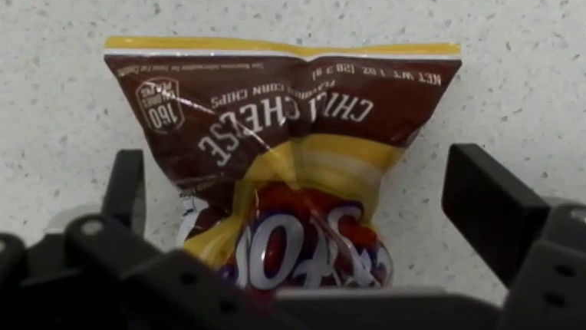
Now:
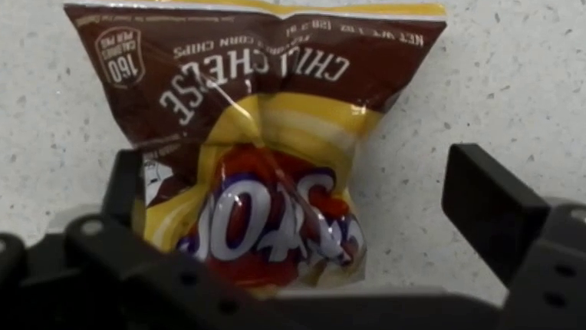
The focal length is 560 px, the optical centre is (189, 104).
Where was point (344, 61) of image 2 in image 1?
[367, 102]
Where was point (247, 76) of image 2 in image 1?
[280, 123]
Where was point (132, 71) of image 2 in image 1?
[172, 119]
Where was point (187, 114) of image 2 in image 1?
[224, 157]
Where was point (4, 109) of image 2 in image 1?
[48, 149]
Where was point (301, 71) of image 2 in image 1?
[328, 114]
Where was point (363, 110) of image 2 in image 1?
[387, 146]
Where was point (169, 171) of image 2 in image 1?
[204, 203]
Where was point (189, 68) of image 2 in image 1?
[226, 117]
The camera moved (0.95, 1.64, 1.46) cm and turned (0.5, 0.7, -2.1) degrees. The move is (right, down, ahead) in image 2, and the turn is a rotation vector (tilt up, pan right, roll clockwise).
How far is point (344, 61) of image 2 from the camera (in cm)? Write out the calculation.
Match in image 1: (367, 102)
Lens distortion: small
Corrected for the turn = (367, 102) rotated by (-0.5, -0.7, 2.1) degrees = (359, 113)
Disparity in y = 113 − 61 = 52 px
Pixels from centre = 113 − 104 = 9 px
Depth = (focal length × move down − pixels from centre × move ahead) ÷ disparity = (560 × 1.64 − 9 × 1.46) ÷ 52 = (918.4 − 13.14) ÷ 52 = 905.26 ÷ 52 = 17.4 cm
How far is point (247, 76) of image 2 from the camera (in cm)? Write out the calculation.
Match in image 1: (280, 123)
Lens distortion: small
Corrected for the turn = (280, 123) rotated by (-0.5, -0.7, 2.1) degrees = (272, 131)
Disparity in y = 131 − 76 = 55 px
Pixels from centre = 131 − 104 = 27 px
Depth = (focal length × move down − pixels from centre × move ahead) ÷ disparity = (560 × 1.64 − 27 × 1.46) ÷ 55 = (918.4 − 39.42) ÷ 55 = 878.98 ÷ 55 = 16.0 cm
